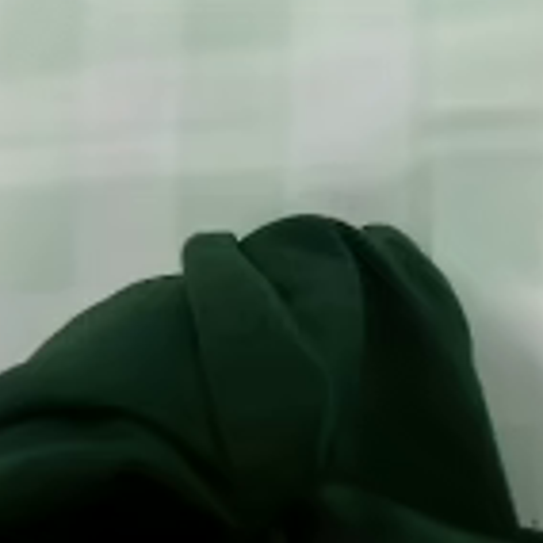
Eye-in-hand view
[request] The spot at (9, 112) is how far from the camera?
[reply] 31.7 cm.
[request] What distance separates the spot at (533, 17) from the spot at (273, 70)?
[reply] 7.8 cm.
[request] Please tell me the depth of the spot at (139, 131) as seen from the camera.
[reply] 29.6 cm.
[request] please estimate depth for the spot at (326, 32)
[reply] 27.4 cm.
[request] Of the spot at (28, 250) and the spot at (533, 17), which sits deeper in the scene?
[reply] The spot at (28, 250).
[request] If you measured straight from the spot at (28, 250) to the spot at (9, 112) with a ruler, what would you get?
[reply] 5.1 cm.
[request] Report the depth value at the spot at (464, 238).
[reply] 25.3 cm.
